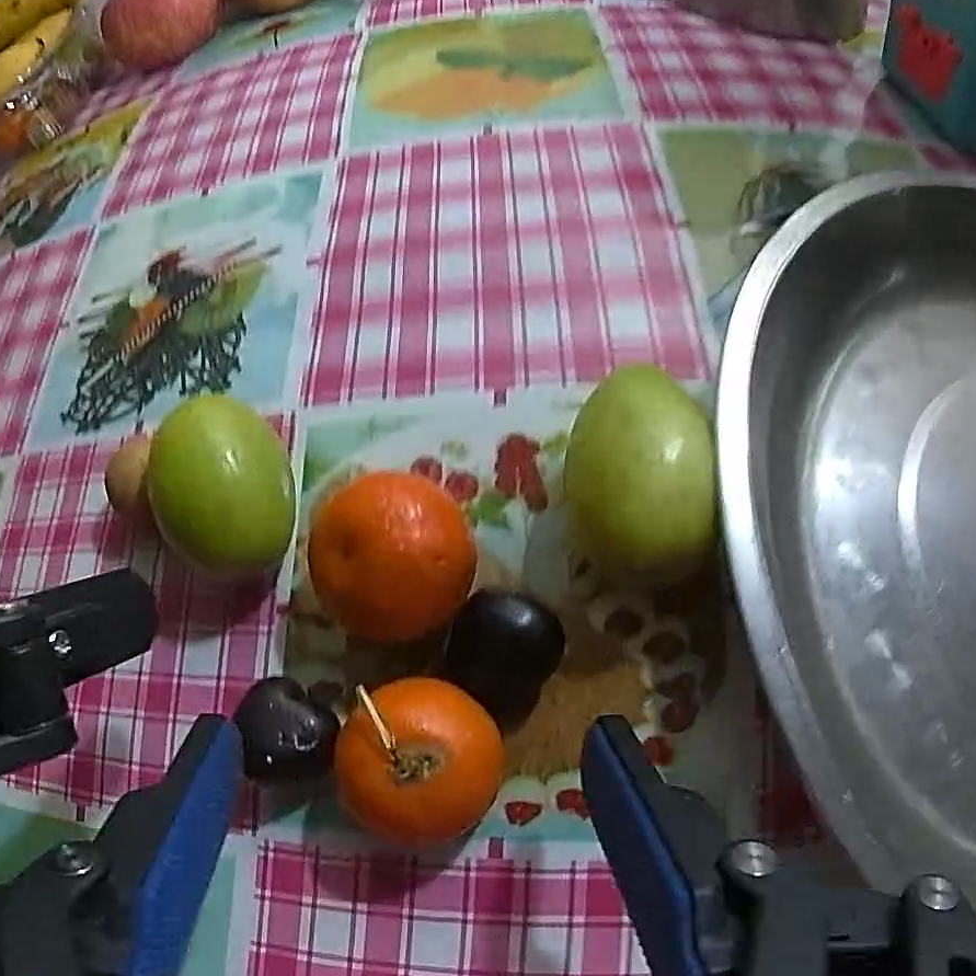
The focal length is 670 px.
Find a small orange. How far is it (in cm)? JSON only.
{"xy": [393, 546], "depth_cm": 14.3}
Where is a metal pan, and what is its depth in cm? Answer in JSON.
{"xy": [959, 536], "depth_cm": 13.7}
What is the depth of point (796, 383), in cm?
15.0
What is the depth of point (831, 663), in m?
0.136
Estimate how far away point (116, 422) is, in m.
0.221
